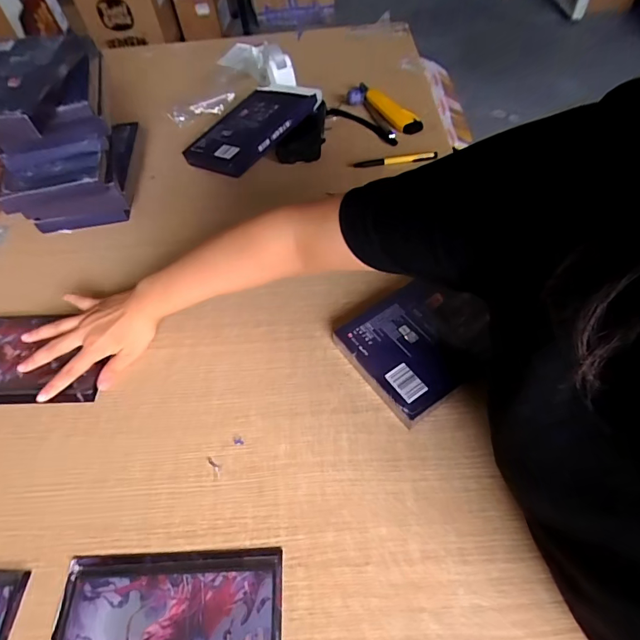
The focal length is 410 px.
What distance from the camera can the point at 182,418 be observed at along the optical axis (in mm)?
435

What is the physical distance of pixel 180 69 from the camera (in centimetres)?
105.0

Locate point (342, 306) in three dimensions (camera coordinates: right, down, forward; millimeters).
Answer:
(28, -17, 507)

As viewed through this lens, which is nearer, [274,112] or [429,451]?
[429,451]

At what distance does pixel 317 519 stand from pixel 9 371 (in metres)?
0.398

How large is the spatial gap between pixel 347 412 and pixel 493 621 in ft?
0.684

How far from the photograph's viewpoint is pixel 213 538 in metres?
0.367

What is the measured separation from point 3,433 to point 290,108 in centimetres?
60.5

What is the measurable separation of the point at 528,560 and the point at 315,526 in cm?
18.4

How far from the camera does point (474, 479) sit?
384 mm

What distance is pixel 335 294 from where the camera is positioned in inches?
20.39

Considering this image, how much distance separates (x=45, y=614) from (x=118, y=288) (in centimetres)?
37.6

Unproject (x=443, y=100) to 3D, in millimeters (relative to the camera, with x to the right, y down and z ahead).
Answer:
(411, -731, 1352)

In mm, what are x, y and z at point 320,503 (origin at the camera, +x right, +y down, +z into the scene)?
(1, 172, 380)

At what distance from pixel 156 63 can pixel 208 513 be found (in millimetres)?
1077

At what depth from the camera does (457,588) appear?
33.8cm

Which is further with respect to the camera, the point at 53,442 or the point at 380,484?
the point at 53,442

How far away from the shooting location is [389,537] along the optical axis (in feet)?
1.183

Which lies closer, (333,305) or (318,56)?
(333,305)

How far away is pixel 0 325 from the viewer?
51.9cm

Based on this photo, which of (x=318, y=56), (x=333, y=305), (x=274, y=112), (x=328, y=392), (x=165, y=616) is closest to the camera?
(x=165, y=616)

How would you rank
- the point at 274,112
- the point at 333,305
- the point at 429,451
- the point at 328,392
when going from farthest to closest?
1. the point at 274,112
2. the point at 333,305
3. the point at 328,392
4. the point at 429,451

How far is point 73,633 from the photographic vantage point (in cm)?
32.9
